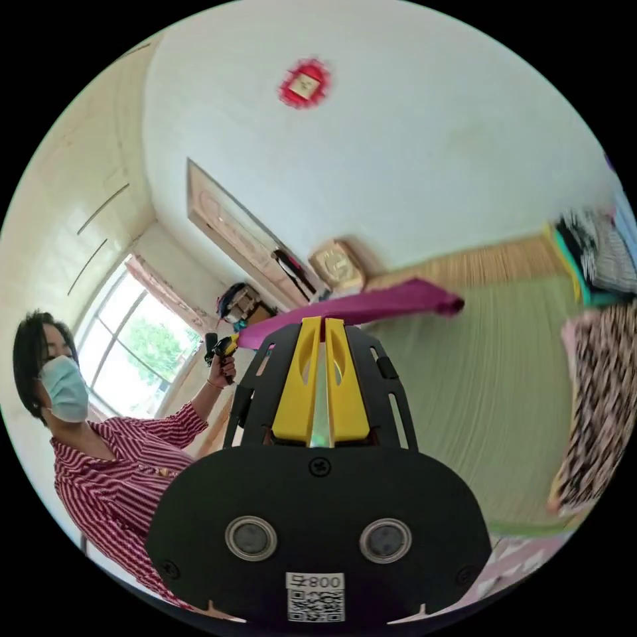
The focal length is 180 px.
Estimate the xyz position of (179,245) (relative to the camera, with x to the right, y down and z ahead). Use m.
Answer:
(-2.415, -1.344, 2.442)

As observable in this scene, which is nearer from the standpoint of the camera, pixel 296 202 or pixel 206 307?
pixel 296 202

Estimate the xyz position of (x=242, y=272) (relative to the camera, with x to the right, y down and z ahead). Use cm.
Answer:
(-101.8, -66.9, 222.5)

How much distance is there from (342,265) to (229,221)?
4.084 ft

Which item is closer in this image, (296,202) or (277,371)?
(277,371)

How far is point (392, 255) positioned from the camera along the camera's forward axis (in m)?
1.002

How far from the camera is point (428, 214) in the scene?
0.694 meters

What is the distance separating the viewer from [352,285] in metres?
1.282

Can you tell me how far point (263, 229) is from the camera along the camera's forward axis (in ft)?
4.476

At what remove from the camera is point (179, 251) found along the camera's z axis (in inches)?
96.58

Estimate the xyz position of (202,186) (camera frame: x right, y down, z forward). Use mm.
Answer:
(-1073, -1250, 1191)

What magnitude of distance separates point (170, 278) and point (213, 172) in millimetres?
2180

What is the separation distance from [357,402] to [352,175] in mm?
1002

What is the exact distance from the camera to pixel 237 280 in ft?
8.284

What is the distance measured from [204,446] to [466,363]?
386.4cm

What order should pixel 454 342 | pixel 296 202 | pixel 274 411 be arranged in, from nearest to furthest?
pixel 274 411 < pixel 454 342 < pixel 296 202

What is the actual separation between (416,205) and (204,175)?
1.637 metres

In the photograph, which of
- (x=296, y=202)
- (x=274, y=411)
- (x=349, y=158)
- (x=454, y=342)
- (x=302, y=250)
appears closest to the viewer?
(x=274, y=411)

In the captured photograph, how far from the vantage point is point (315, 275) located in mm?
1495

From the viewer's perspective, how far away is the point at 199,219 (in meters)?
1.760

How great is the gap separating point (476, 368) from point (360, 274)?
887mm

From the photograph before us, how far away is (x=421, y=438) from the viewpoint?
1.388 feet

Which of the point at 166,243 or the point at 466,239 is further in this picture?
the point at 166,243
